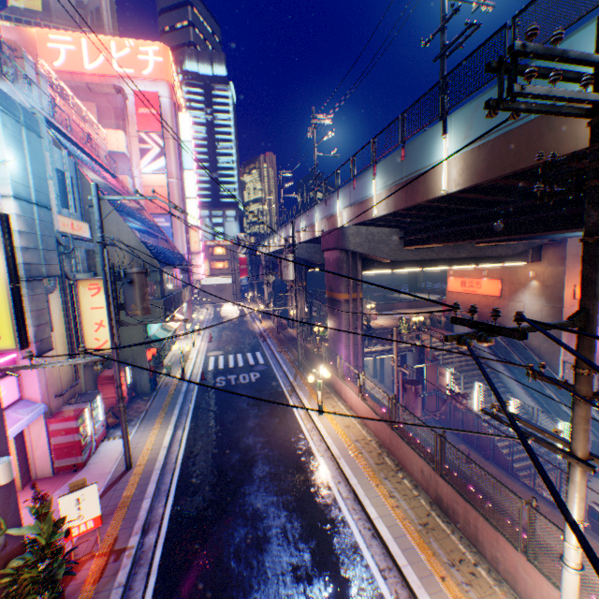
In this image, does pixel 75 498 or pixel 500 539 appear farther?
pixel 75 498

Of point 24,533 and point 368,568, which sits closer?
point 24,533

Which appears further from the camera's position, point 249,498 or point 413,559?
point 249,498

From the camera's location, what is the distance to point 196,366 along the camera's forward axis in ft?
74.1

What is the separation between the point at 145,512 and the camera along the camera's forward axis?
29.2ft

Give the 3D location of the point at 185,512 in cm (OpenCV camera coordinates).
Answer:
(-345, 647, 909)

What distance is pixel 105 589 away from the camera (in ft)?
22.3

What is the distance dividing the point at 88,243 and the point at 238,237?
2000 inches

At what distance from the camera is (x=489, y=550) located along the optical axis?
6.87 m

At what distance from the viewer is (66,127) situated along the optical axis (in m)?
22.5

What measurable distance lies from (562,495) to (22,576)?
22.9m

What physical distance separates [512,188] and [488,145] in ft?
9.14

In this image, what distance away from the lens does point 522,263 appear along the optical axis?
24.3m

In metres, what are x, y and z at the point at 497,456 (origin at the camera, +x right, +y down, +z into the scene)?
(12.57, 9.95, 19.02)

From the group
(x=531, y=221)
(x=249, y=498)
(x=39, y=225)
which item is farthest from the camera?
(x=531, y=221)

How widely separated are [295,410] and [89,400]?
892 cm

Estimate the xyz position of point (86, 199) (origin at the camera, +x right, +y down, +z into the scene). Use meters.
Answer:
(-11.29, -5.29, 15.88)

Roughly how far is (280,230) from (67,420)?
109 ft

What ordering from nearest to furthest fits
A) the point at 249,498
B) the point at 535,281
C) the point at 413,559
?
the point at 413,559 → the point at 249,498 → the point at 535,281

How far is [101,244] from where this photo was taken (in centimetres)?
955

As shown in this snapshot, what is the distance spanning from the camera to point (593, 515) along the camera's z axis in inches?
554

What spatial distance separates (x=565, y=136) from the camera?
685cm

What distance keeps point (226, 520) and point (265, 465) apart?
250 centimetres
